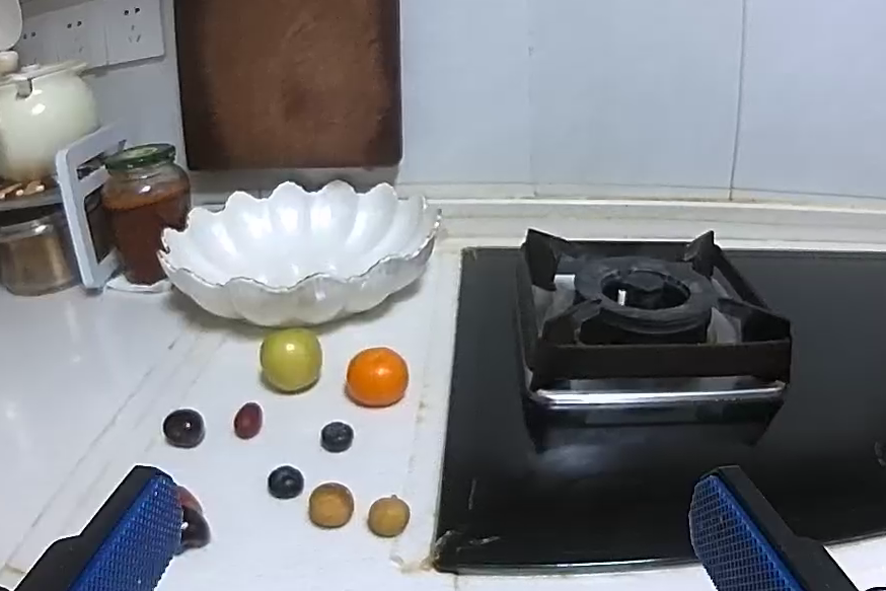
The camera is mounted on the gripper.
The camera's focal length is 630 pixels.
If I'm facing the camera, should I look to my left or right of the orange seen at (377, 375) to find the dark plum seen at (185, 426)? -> right
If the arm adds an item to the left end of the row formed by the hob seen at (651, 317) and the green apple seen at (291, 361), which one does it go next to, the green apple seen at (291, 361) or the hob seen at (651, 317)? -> the green apple
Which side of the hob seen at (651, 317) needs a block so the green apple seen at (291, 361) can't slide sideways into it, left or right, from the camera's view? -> left
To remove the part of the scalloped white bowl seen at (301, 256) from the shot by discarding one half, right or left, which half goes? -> left
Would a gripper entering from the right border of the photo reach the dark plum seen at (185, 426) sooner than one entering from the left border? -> no
